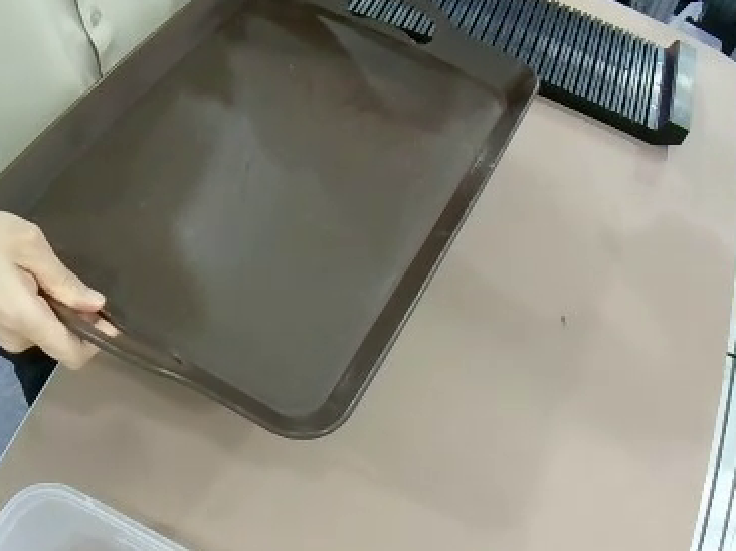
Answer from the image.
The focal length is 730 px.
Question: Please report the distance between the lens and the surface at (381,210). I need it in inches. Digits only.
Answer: 21.5

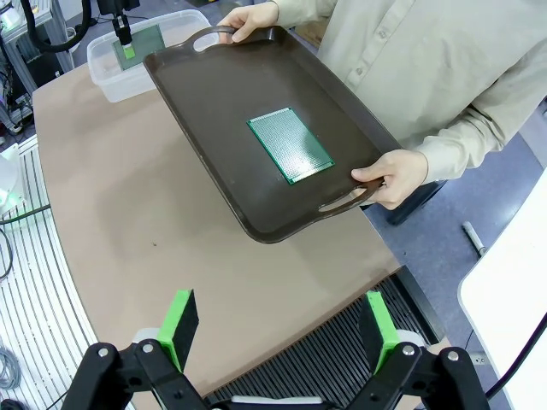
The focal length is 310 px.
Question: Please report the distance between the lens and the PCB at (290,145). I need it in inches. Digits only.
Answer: 18.0

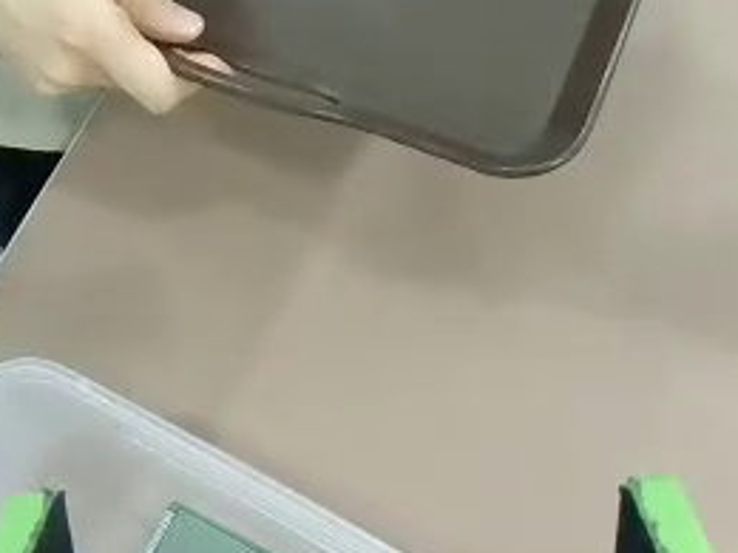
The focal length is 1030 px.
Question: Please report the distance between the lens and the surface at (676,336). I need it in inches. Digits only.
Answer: 24.1

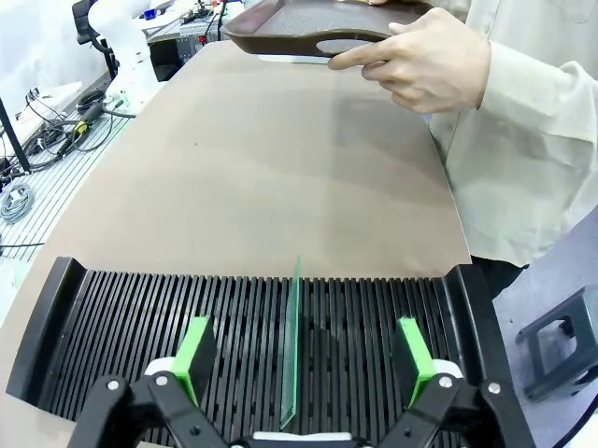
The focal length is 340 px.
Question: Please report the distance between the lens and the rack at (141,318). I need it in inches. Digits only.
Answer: 12.2

